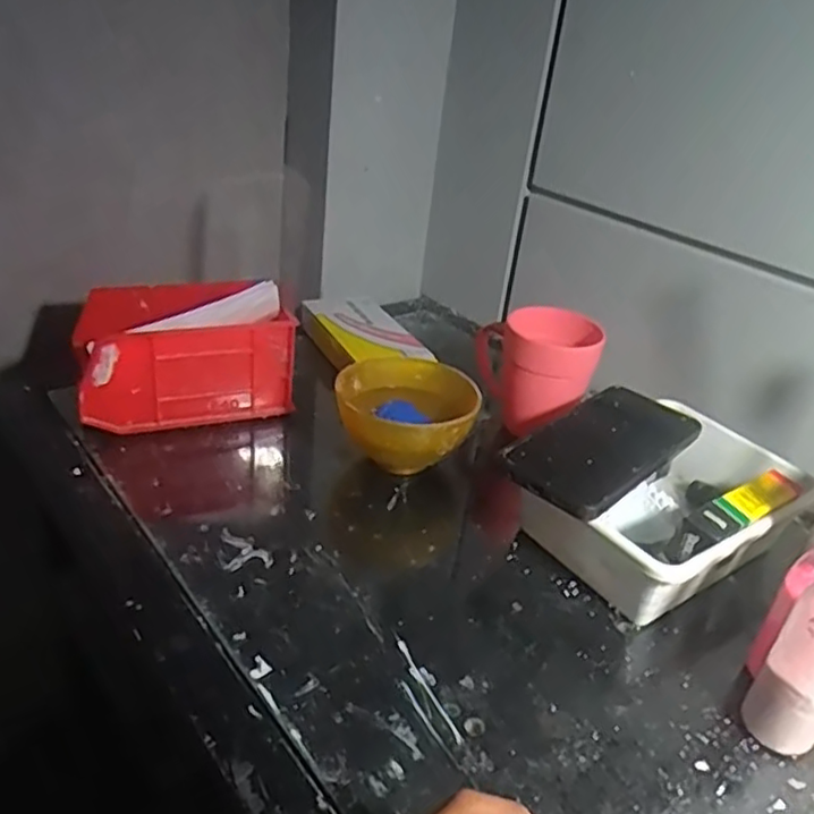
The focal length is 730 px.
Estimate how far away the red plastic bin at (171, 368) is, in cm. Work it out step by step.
Edges: (78, 363), (295, 352)
Real size ≈ 18.1 cm
Apparent size = sqrt((295 - 78)^2 + (363 - 352)^2) = 217 px
Depth = focal length * real size / apparent size = 730 * 18.1 / 217 = 60.9 cm
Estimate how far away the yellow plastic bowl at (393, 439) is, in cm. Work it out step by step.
Edges: (335, 401), (482, 401)
Real size ≈ 11.6 cm
Apparent size = 482 - 335 = 147 px
Depth = focal length * real size / apparent size = 730 * 11.6 / 147 = 57.6 cm
